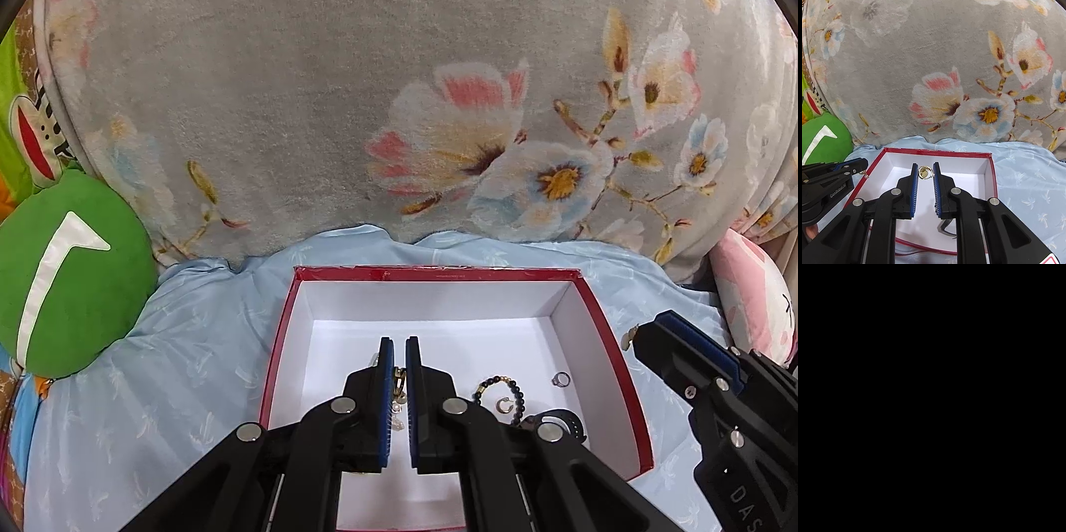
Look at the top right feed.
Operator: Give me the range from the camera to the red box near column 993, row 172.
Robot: 26.6 cm
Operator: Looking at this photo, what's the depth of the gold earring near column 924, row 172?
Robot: 12.7 cm
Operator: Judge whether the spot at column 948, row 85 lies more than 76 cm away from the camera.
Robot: No
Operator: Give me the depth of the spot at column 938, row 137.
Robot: 47.8 cm
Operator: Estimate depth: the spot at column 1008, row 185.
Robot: 31.4 cm
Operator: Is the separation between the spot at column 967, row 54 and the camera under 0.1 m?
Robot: No
